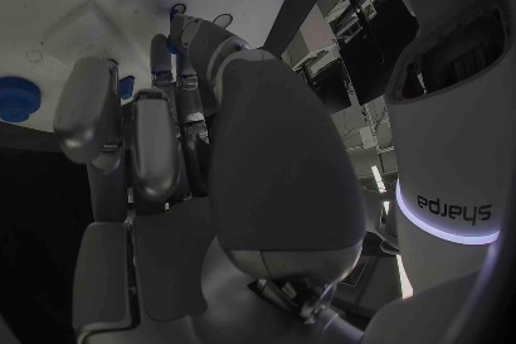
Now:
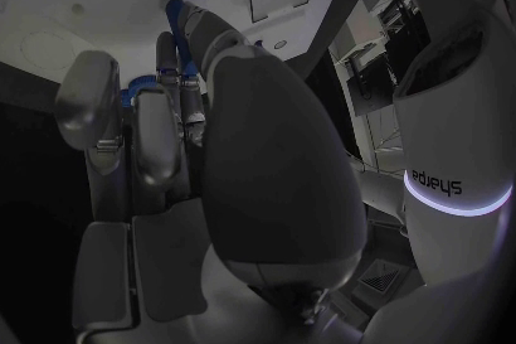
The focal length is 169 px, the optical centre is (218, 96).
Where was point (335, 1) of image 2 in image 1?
out of view
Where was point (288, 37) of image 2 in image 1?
[236, 8]
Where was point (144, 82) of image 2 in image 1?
out of view
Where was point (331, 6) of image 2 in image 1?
out of view
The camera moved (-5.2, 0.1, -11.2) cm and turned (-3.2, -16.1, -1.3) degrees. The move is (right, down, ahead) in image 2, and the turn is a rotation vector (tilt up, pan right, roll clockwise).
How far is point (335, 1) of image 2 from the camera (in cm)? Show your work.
In image 1: out of view, so can't triangulate
Depth ~ 20.6 cm
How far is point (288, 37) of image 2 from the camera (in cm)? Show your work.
In image 1: (236, 8)
Lens distortion: too large to triangulate
Depth ~ 24.9 cm
